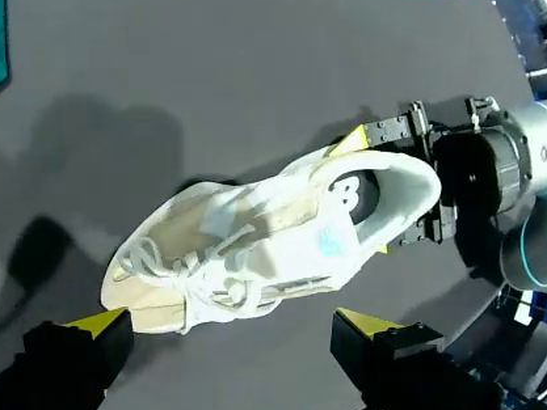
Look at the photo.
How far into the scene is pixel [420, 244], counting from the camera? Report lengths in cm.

roughly 33.3 centimeters

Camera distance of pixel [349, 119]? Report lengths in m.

roughly 0.291 meters

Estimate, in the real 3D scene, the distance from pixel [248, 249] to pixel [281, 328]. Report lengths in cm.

roughly 16.2 centimeters

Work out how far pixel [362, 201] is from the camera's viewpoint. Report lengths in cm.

roughly 25.1 centimeters

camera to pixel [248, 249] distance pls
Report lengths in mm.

roughly 168 millimeters

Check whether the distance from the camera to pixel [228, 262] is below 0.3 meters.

yes

